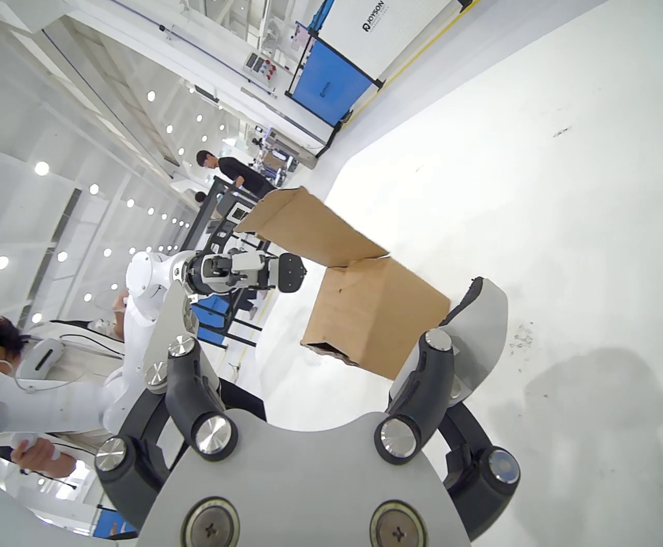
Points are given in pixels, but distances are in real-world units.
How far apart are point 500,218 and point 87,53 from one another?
16.590 feet

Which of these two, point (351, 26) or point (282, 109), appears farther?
point (282, 109)

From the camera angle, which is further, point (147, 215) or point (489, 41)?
point (147, 215)

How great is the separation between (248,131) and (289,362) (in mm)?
5773

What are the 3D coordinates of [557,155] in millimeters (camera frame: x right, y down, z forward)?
(188, -87, 169)

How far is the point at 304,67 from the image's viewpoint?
326.1 centimetres

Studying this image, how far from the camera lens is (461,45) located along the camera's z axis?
1.684 metres

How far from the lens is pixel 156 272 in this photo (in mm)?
380

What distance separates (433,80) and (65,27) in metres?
4.228

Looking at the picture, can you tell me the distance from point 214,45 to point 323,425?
4765 millimetres

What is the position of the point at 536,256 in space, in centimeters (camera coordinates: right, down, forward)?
(15.5, -0.9, 15.8)

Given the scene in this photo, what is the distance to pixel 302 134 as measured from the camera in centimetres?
413.7

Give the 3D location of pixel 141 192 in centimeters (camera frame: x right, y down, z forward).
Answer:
(-351.0, -160.1, 516.1)

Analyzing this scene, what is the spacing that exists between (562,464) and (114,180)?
19.118ft

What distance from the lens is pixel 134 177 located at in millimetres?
4876

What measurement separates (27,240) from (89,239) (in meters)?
1.088

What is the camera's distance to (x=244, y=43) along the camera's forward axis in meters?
3.557

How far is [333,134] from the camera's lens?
4.186 m

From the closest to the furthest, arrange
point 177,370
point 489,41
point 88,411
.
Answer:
point 177,370, point 88,411, point 489,41

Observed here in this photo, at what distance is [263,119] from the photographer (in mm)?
4051

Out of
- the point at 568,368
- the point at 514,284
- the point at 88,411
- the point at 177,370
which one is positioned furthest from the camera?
the point at 88,411

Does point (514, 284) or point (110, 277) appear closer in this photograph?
point (514, 284)

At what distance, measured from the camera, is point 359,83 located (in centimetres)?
314.4
